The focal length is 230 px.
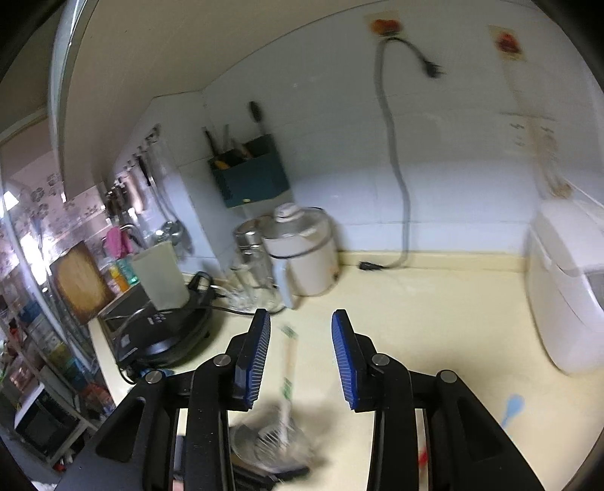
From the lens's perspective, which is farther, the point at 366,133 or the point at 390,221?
the point at 390,221

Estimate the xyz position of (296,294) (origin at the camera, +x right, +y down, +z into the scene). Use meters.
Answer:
(-0.007, 0.091, 0.575)

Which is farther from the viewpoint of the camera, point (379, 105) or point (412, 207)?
point (412, 207)

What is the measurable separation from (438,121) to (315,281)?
46.9 centimetres

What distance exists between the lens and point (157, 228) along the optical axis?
815mm

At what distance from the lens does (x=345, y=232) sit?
0.62m

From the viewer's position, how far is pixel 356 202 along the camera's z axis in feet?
1.84

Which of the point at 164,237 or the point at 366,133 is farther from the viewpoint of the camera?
the point at 164,237

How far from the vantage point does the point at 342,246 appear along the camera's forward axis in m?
0.66

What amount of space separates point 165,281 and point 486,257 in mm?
795

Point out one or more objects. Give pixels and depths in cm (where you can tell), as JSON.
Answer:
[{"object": "white appliance", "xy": [566, 287]}, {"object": "cup", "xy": [264, 442], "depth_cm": 24.2}, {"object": "black griddle", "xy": [166, 332], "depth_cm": 45.2}, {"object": "chopsticks", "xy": [290, 363], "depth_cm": 41.9}, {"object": "teal wall holder", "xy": [253, 181], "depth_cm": 58.9}]

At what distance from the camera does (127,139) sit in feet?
2.06

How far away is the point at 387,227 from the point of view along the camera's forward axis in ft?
1.81

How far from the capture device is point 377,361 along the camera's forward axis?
7.5cm

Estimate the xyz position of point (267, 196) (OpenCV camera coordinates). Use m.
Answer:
(-0.084, -0.160, 0.599)

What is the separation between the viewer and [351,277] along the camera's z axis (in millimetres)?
612

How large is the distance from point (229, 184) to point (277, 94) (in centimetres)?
29.2

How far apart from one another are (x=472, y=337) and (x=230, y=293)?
56.5 cm
